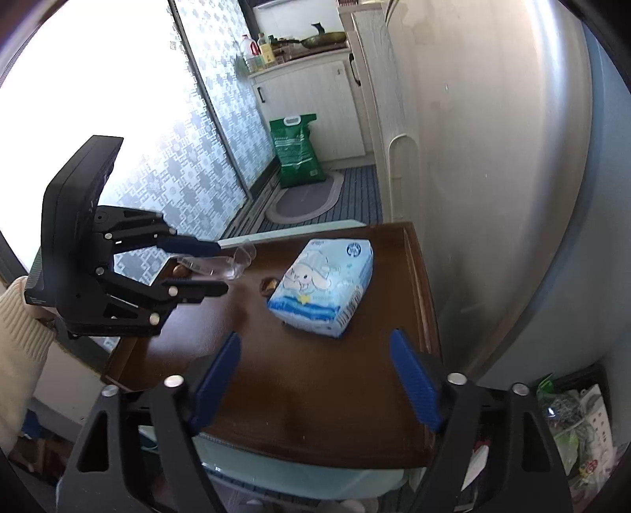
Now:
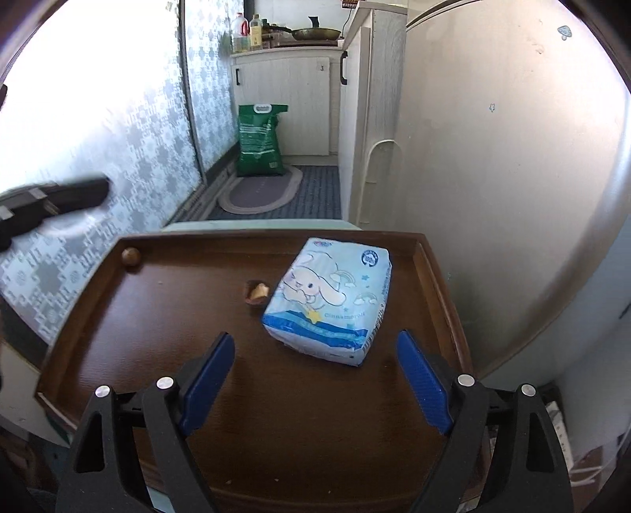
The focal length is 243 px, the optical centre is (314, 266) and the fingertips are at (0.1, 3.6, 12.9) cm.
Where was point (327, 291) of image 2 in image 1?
[318, 279]
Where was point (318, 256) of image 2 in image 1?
[312, 253]
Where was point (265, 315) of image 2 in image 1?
[269, 301]
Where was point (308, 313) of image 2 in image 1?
[300, 297]
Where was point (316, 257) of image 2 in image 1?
[311, 254]
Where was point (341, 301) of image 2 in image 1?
[327, 286]
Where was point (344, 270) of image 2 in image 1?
[333, 262]
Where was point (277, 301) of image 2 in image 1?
[278, 290]
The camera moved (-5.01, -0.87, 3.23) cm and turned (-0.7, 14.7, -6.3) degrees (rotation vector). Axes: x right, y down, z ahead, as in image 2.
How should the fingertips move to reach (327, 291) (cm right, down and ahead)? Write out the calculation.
In image 1: (318, 279)
Lens distortion: small
Without the rotation = (318, 279) rotated by (0.7, -14.7, 6.3) degrees = (253, 273)
Parallax in x = 253 - 327 = -74 px
Pixels from centre = 253 - 314 = -61 px
Depth = (focal length * move right - pixels from centre * move ahead) / parallax = (243 * (-5.01) - (-61) * 3.23) / (-74) = (-1217.43 - (-197.03)) / (-74) = -1020.4 / (-74) = 13.8 cm
Right of the camera = (x - centre x) * depth / focal length = (327 - 314) * 13.8 / 243 = 0.7 cm
Down from the camera = (y - centre y) * depth / focal length = (291 - 266) * 13.8 / 243 = 1.4 cm
From the fingertips = (right, down, depth) - fingertips = (0.7, 1.4, 13.8) - (0.1, 3.6, 12.9) = (0.6, -2.2, 0.9) cm
Between the fingers? no
